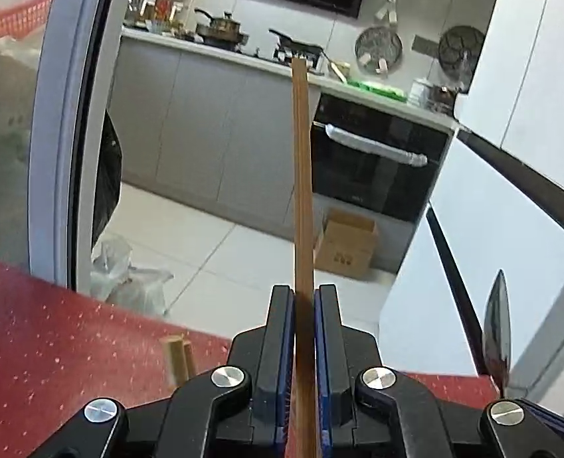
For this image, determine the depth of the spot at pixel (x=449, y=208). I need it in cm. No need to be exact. 107 cm
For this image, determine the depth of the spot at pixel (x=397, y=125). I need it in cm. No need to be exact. 168 cm
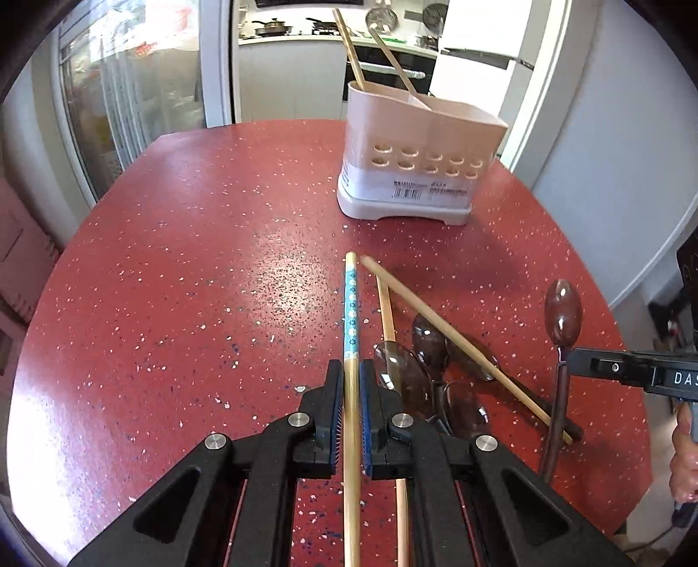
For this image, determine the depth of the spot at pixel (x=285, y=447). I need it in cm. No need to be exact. 7 cm
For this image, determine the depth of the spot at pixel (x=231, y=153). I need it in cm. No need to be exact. 35 cm
